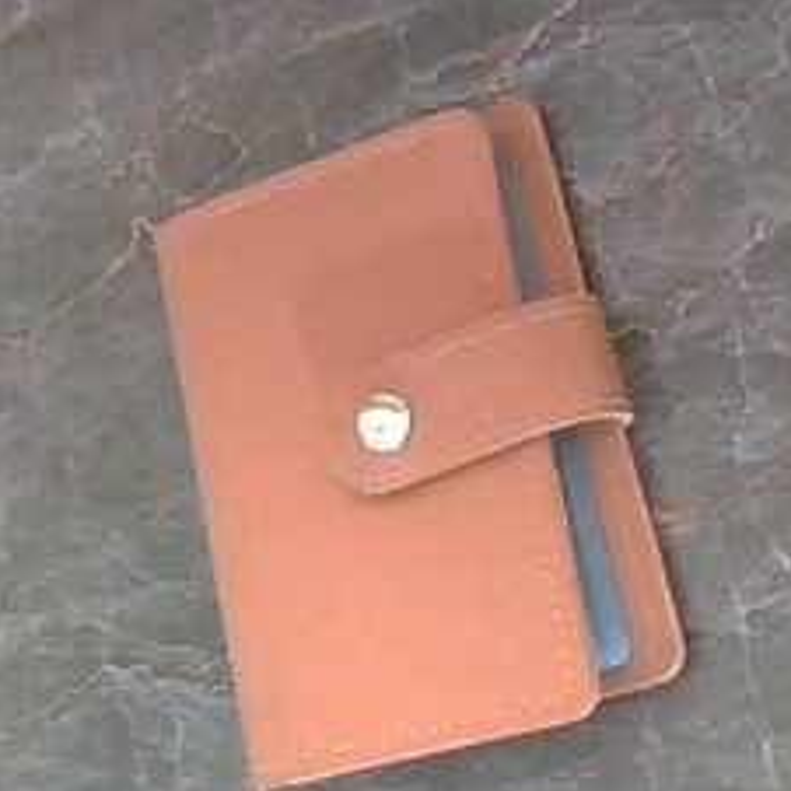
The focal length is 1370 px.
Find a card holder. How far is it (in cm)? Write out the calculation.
Location: (390, 337)
Edges: (346, 151), (474, 743)
Size in pixels = sqrt((474 - 346)^2 + (743 - 151)^2) = 606 px
Real size: about 10.3 cm
Distance from the camera = focal length * real size / size in pixels = 1370 * 10.3 / 606 = 23.3 cm
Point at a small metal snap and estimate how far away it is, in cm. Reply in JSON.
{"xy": [383, 425], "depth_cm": 22.2}
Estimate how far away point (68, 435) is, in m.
0.288
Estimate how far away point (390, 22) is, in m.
0.262
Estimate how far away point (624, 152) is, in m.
0.237
